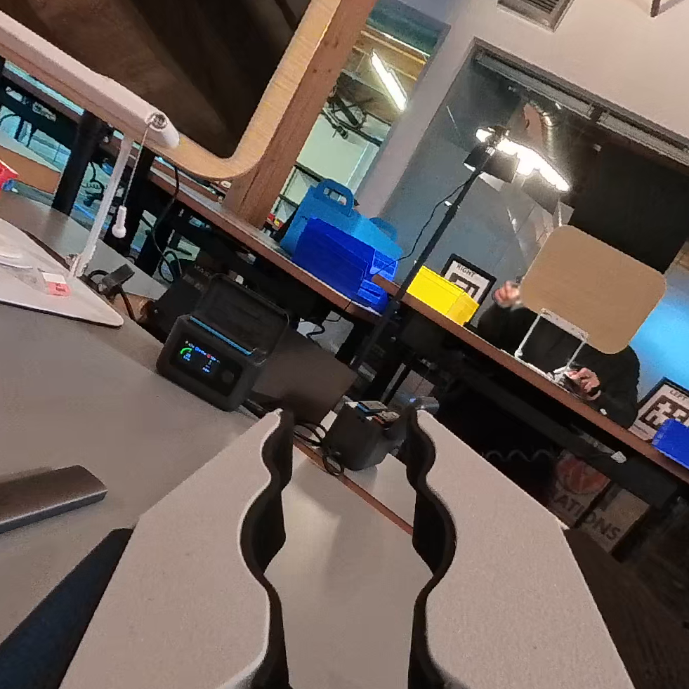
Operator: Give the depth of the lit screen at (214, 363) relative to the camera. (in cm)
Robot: About 46.6 centimetres from the camera.
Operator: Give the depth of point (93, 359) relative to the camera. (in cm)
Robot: About 42.9 centimetres from the camera.
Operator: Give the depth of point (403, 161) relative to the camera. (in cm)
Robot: About 422.6 centimetres from the camera.
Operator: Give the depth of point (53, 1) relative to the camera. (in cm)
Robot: About 48.2 centimetres from the camera.
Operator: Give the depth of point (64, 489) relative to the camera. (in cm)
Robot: About 24.8 centimetres from the camera.
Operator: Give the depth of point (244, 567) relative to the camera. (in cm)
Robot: About 8.1 centimetres from the camera.
